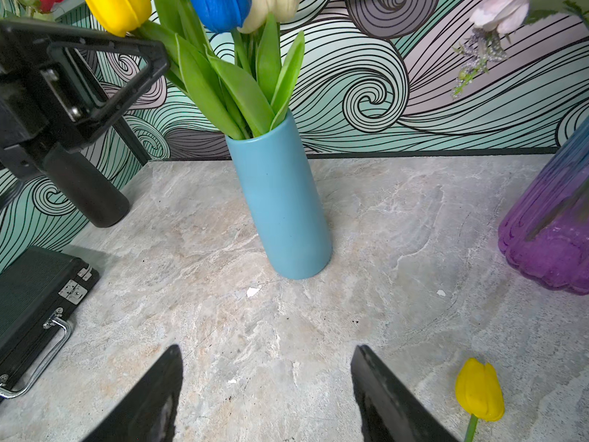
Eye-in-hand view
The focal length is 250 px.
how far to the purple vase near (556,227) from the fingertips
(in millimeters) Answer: About 325 mm straight-line.
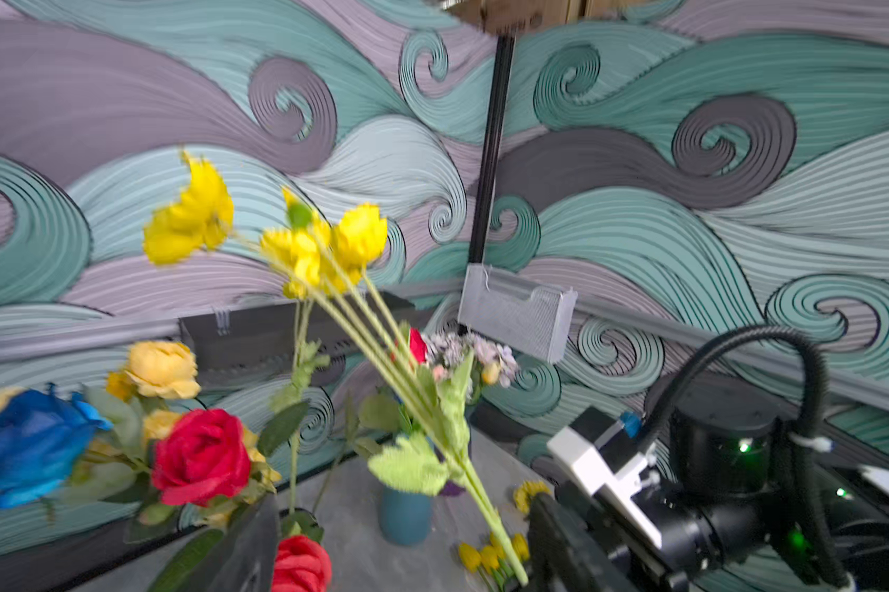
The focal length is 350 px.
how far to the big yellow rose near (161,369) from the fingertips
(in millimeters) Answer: About 301 mm straight-line.
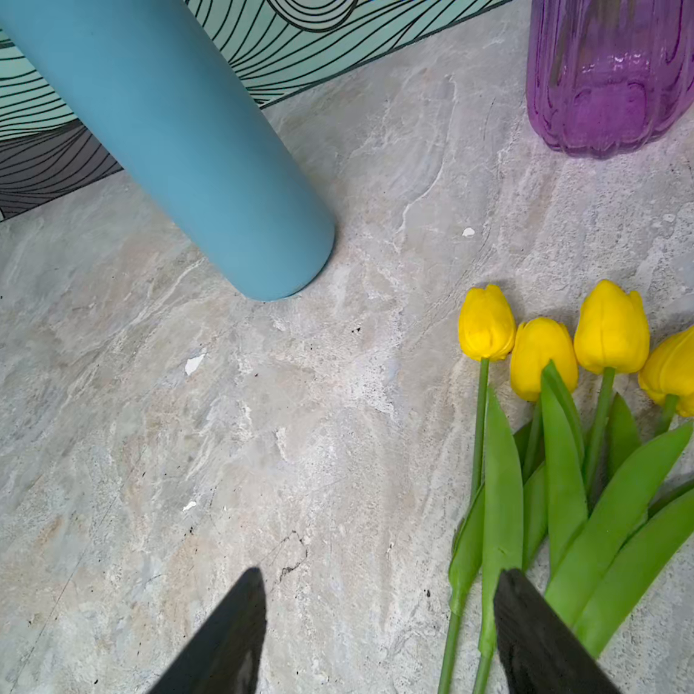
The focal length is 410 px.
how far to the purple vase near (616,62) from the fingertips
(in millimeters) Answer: About 292 mm straight-line.
